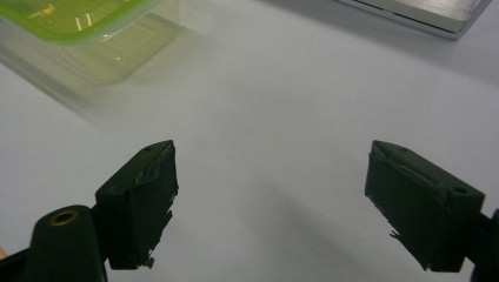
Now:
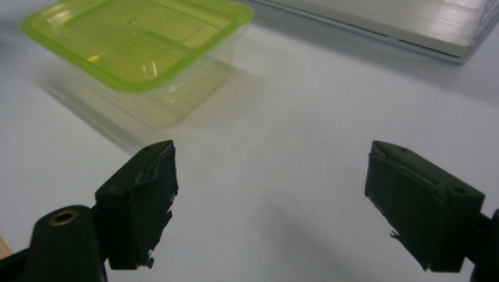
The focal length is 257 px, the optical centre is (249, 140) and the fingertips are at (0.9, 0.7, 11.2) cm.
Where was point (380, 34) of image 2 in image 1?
[376, 7]
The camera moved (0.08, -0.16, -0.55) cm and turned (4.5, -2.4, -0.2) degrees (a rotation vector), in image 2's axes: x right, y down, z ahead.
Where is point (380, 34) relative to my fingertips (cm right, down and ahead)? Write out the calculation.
In image 1: (376, 7)
Lens distortion: small
Without the rotation = (376, 7) rotated by (-4.5, 2.4, 0.2) degrees = (385, 30)
Shift in x = 385 − 380 = 5 px, too small to triangulate
Depth ≈ 23.3 cm
Right of the camera ≈ 12.1 cm
Down from the camera ≈ -9.7 cm
Offset = (right, down, depth) − fingertips = (12.1, -9.7, 23.3) − (0.9, 0.7, 11.2) = (11.2, -10.4, 12.1) cm
Would closing now pinch that exact spot? no
